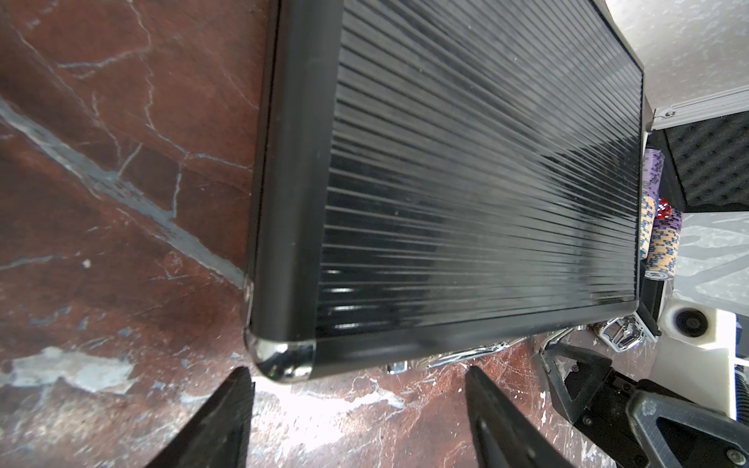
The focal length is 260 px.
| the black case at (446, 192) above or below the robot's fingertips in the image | above |
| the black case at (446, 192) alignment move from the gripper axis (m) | 0.029 right, then 0.054 up |
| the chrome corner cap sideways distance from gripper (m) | 0.024 left |
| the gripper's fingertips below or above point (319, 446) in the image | above |
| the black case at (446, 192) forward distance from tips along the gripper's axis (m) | 0.038 |
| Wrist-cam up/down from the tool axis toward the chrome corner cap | up |
